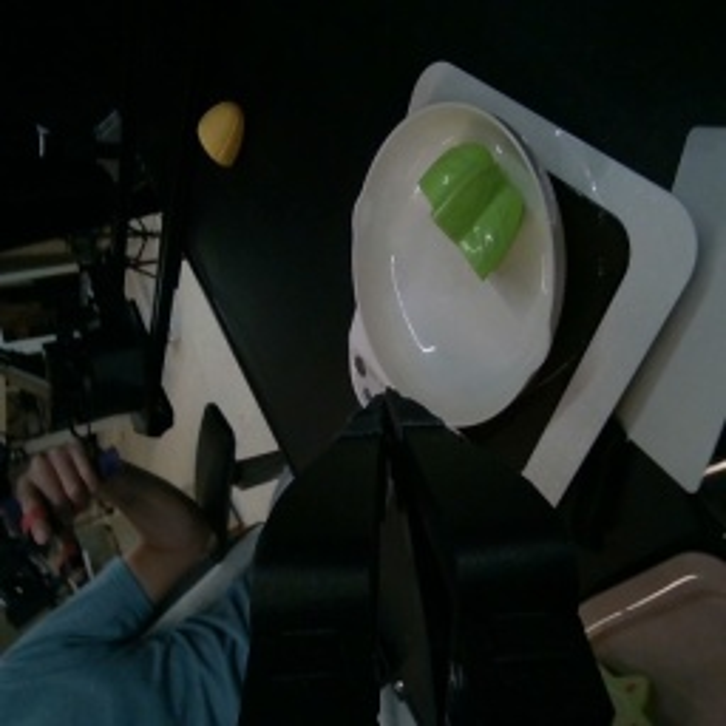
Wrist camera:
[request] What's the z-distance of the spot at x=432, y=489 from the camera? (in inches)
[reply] Around 3.4 in.
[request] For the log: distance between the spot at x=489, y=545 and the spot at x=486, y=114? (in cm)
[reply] Around 16.6 cm.
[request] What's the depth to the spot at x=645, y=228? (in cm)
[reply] Around 17.9 cm.
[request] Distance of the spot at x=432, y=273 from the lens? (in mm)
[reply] Around 255 mm.
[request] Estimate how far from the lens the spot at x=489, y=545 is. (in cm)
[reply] Around 7.2 cm.
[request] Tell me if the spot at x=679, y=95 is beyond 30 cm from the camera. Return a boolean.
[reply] False
